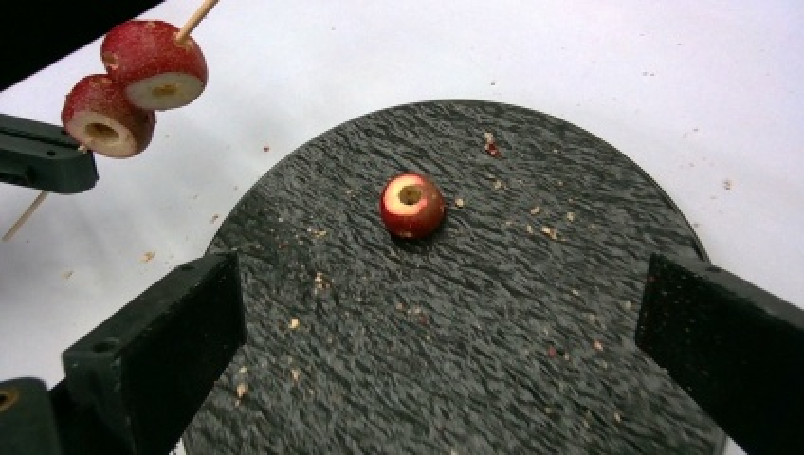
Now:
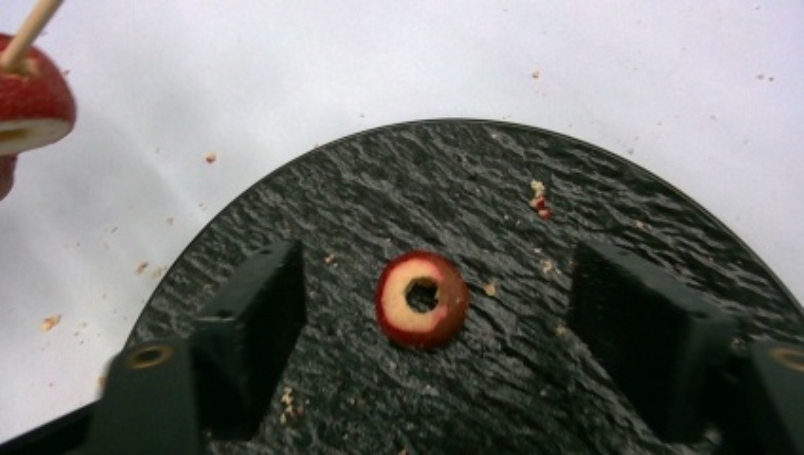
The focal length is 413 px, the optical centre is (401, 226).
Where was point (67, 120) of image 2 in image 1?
[202, 82]
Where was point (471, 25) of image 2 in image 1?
[449, 58]
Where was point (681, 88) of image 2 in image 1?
[593, 83]
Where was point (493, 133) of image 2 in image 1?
[458, 107]
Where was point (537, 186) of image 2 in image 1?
[488, 136]
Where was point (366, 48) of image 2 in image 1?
[377, 76]
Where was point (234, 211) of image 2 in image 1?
[286, 164]
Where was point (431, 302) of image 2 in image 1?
[416, 199]
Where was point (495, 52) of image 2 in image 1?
[466, 72]
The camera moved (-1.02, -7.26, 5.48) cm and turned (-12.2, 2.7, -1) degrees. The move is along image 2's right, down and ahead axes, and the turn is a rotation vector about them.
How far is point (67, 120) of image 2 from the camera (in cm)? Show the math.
Match in image 1: (202, 82)
Lens distortion: small
Corrected for the turn = (202, 82) rotated by (12.2, -2.7, 1) degrees = (158, -36)
Parallax in y = -36 - 120 = -156 px
Pixels from centre = -36 - 226 = -262 px
Depth = (focal length * move down - pixels from centre * move ahead) / parallax = (413 * (-7.26) - (-262) * 5.48) / (-156) = (-2998.38 - (-1435.76)) / (-156) = -1562.62 / (-156) = 10.0 cm
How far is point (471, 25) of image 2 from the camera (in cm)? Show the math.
Match in image 1: (449, 58)
Lens distortion: small
Corrected for the turn = (449, 58) rotated by (12.2, -2.7, 1) degrees = (438, -54)
Parallax in y = -54 - 25 = -79 px
Pixels from centre = -54 - 226 = -280 px
Depth = (focal length * move down - pixels from centre * move ahead) / parallax = (413 * (-7.26) - (-280) * 5.48) / (-79) = (-2998.38 - (-1534.4)) / (-79) = -1463.98 / (-79) = 18.5 cm
